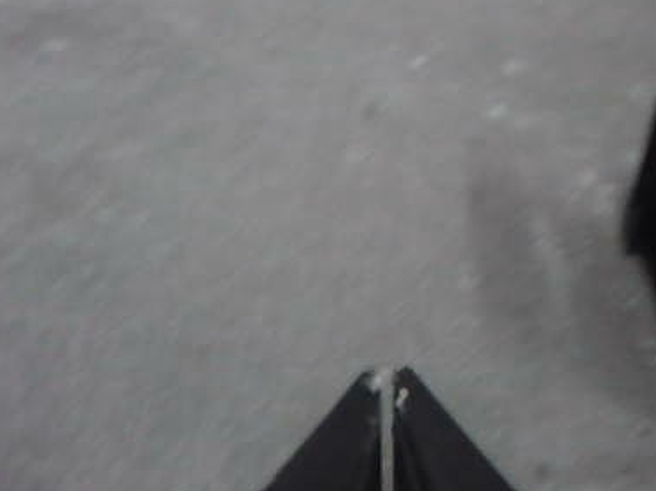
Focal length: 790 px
| front-most of point <333, 166>, point <270, 387> | point <270, 387> |
| point <333, 166> to point <627, 430> dist (centimeters) | 20 |
| range to point <627, 430> (centimeters) | 27 |
| lens-to-point <247, 121> distance (centimeters) | 45 |
| camera depth of point <161, 408> (centimeters) | 28 |
| 3D distance between point <161, 408> and point <270, 387> (centimeters) | 4 |
| camera-to-point <128, 254> distance (centimeters) | 35 |
| depth to point <364, 170> (centimeters) | 41 |
